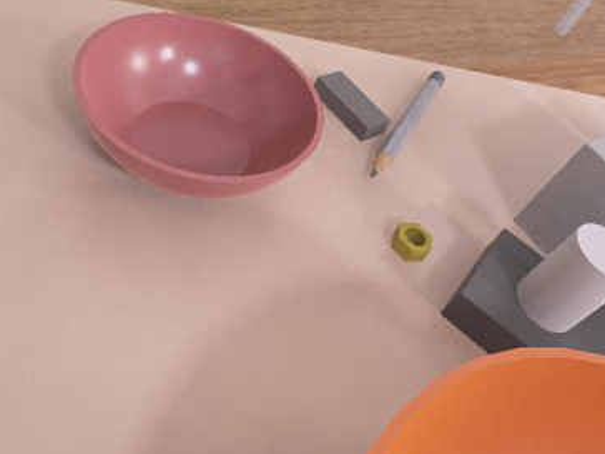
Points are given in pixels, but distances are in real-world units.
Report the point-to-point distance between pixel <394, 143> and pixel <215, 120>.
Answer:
3.7 inches.
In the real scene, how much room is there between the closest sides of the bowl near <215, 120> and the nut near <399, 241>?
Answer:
2.2 inches.
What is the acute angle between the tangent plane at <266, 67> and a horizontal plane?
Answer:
69°.
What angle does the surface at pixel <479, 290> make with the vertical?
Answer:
90°.
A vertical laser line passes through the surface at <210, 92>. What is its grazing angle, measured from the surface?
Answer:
50°.
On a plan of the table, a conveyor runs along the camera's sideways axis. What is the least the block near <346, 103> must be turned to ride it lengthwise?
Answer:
50°.
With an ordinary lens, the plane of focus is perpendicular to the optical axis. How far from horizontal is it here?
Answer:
42°.
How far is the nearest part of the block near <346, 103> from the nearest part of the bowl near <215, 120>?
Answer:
1.7 inches.
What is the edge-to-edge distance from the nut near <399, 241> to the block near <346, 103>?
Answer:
2.4 inches.
